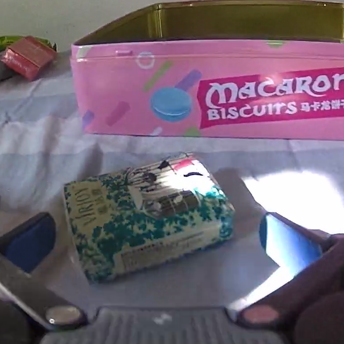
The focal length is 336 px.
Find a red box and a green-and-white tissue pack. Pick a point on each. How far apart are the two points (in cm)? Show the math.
Red box: at (28, 56), depth ≈ 40.6 cm
Green-and-white tissue pack: at (149, 215), depth ≈ 14.7 cm
Offset across the image ≈ 22.2 cm
Depth offset = 40.6 − 14.7 = 25.9 cm
Total distance = √(offset across the image² + depth offset²) = √(22.2² + 25.9²) = 34.1 cm
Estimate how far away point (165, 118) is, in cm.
23.6
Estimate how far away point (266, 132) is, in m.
0.224
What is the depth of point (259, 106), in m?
0.216
